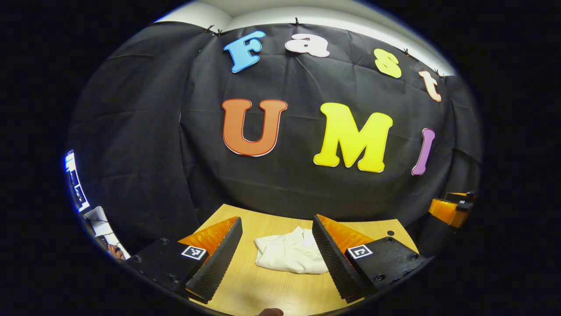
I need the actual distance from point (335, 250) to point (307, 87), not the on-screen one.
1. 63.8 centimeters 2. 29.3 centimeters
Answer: 1
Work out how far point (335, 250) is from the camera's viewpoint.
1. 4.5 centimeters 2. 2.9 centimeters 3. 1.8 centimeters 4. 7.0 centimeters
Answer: 4
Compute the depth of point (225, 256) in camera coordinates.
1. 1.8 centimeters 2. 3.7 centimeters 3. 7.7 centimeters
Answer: 3
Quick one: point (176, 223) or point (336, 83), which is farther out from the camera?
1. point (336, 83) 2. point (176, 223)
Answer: 2
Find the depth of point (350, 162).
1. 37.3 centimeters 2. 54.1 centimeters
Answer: 2
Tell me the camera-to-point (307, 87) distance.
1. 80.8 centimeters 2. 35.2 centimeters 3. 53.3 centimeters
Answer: 3
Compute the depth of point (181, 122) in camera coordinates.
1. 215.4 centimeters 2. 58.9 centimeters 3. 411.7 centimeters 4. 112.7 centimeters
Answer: 2
